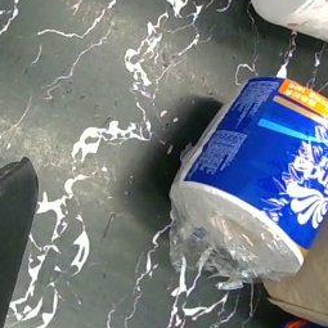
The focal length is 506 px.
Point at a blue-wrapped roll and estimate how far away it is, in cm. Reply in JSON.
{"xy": [268, 171], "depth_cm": 32.3}
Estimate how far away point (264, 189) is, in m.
0.317
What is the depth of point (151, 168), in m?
0.384
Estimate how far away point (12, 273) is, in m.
0.132
